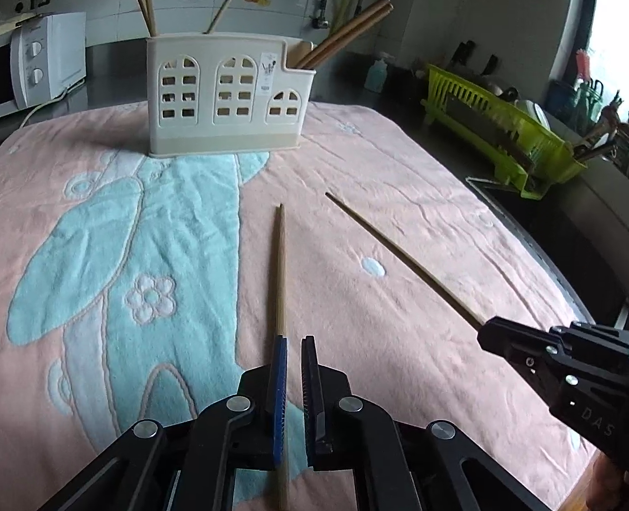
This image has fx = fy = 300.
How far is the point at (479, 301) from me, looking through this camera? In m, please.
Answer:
approx. 0.244 metres
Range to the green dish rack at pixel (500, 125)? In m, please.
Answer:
approx. 0.557 metres
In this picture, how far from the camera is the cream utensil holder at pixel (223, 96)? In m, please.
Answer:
approx. 0.283 metres
